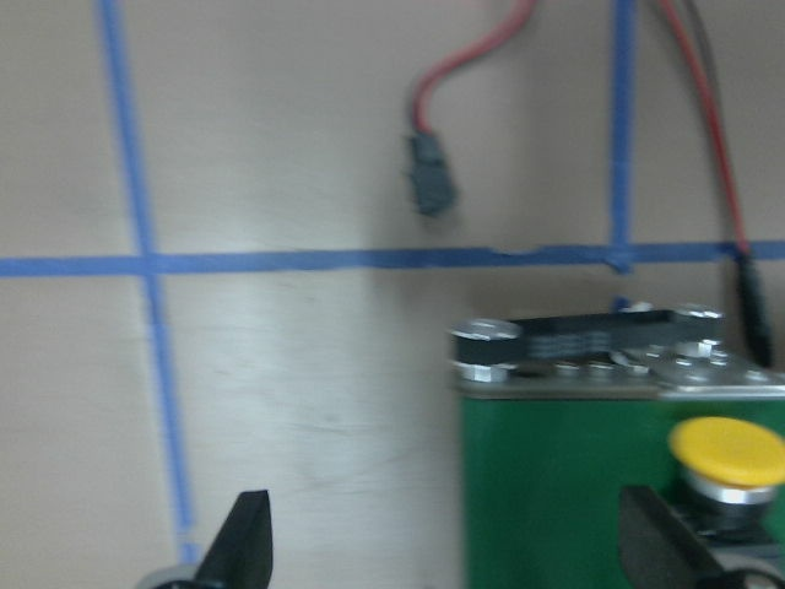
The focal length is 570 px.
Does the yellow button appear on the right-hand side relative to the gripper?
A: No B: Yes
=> B
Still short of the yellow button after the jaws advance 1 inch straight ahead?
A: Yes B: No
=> A
